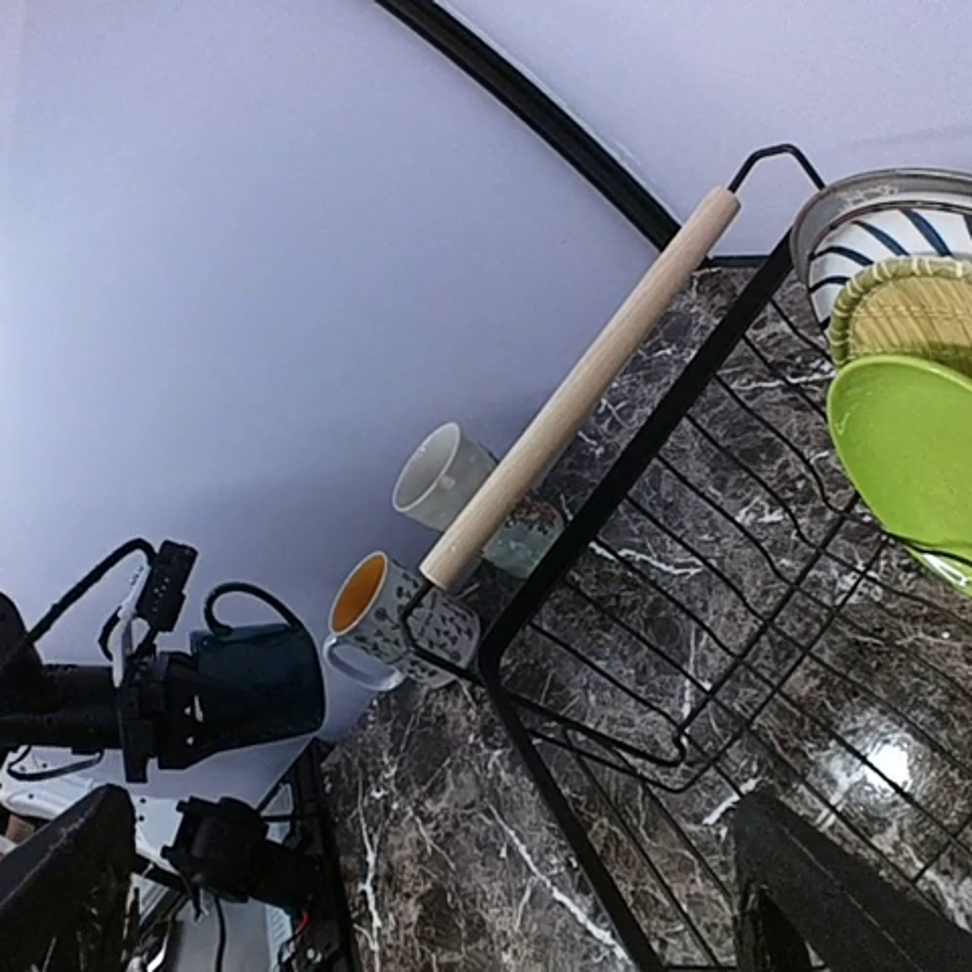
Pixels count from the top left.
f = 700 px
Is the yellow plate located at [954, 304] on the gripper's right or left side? Right for the yellow plate located at [954, 304].
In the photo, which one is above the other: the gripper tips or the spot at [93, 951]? In the photo, the gripper tips are above the spot at [93, 951].
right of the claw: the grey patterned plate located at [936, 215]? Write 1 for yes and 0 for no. 1
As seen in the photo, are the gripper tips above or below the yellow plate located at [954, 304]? The gripper tips appear below the yellow plate located at [954, 304] in the photo.
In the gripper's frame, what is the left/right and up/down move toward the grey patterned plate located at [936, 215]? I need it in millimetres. The gripper should go 181 mm right and 93 mm up.
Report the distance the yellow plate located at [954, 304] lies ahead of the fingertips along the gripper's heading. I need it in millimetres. 157 mm from the fingertips.
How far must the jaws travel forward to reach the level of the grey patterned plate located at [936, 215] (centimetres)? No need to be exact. Something like 15 cm.
